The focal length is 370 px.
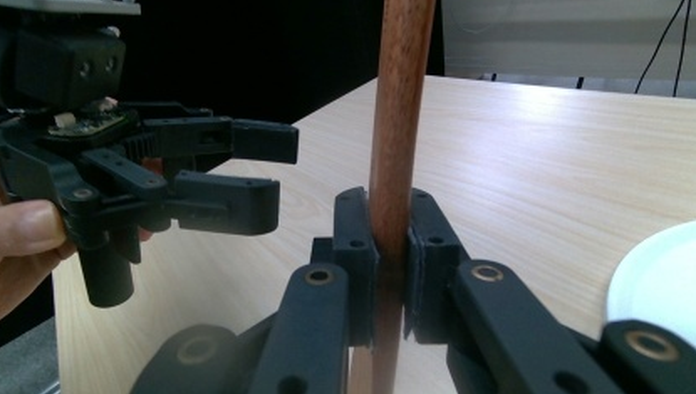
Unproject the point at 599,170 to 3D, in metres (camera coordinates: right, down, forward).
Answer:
(0.223, -0.024, 0.321)

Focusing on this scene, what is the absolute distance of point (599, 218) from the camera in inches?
10.90

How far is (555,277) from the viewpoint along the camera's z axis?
246 mm

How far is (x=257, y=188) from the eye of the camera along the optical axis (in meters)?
0.14

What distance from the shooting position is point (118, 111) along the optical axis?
193 millimetres

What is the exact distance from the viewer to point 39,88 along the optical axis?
0.511 feet

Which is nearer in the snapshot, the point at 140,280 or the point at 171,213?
the point at 171,213

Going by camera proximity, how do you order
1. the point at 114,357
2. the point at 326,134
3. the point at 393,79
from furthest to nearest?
the point at 326,134 → the point at 114,357 → the point at 393,79

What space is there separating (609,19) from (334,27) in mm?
942

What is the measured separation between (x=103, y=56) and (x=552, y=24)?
4.941ft

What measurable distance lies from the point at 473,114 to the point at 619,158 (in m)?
0.18

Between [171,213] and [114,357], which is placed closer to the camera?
[171,213]

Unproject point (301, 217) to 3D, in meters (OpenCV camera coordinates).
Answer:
(-0.049, 0.021, 0.381)

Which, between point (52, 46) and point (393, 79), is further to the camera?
point (52, 46)

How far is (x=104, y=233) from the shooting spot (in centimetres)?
13.7

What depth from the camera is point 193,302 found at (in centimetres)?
32.1

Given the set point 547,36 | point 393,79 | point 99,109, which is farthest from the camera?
point 547,36

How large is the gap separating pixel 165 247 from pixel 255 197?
12.47 inches

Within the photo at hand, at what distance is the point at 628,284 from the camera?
217 millimetres

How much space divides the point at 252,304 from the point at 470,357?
26.0cm

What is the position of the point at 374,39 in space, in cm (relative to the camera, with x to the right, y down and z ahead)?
(9.8, -57.8, 133.0)

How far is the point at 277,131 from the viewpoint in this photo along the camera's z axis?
0.708 ft

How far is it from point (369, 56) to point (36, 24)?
133.2 centimetres
